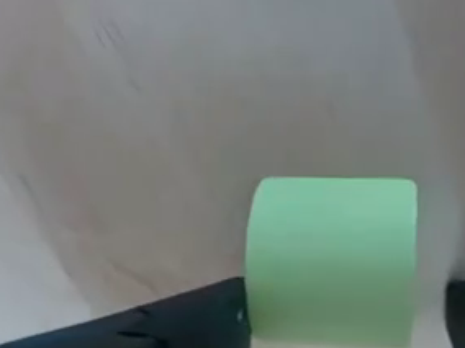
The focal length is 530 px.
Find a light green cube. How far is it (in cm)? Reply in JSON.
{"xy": [333, 260], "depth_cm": 8.6}
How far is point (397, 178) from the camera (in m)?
0.091
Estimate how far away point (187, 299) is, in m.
0.084
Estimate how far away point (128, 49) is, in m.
0.089
